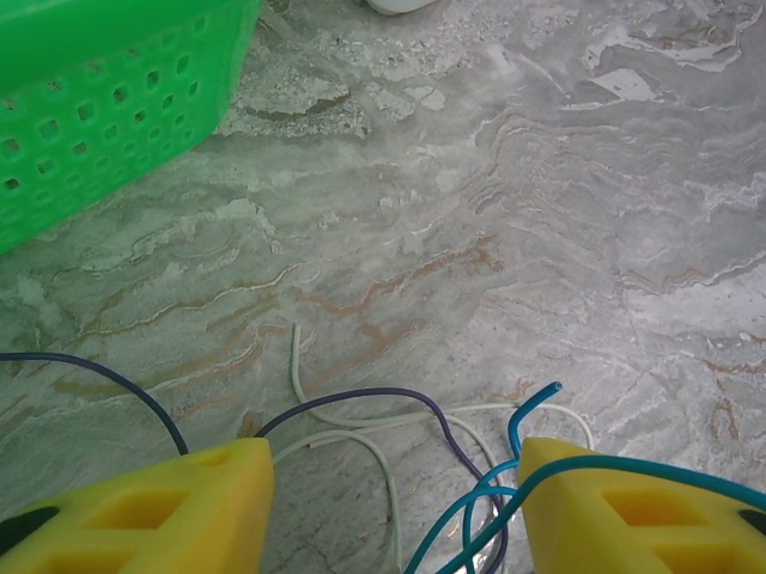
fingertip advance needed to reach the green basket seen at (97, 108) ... 2.7 centimetres
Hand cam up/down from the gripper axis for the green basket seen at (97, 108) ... up
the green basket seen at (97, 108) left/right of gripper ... left
